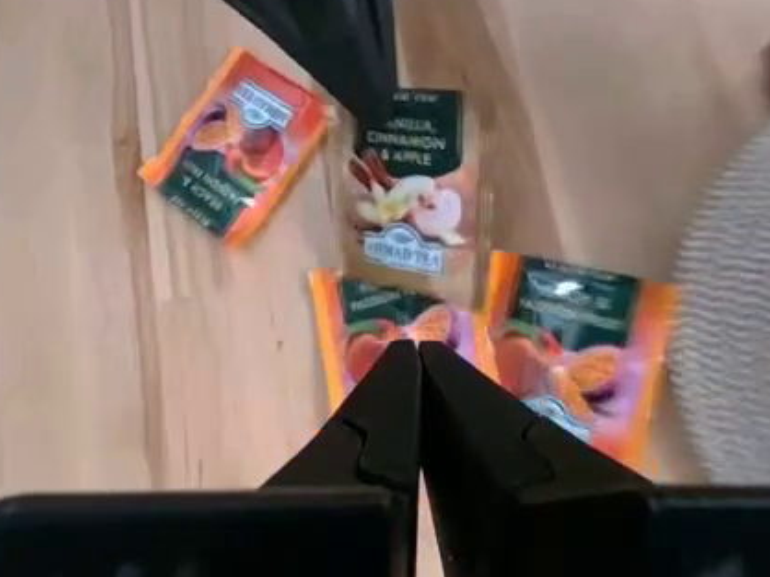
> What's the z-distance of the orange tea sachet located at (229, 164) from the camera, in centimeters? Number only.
26.6
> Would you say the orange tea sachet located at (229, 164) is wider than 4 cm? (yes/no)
Yes
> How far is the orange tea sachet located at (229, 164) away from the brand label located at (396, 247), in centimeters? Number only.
8.6
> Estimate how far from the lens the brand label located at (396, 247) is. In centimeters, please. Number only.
24.0
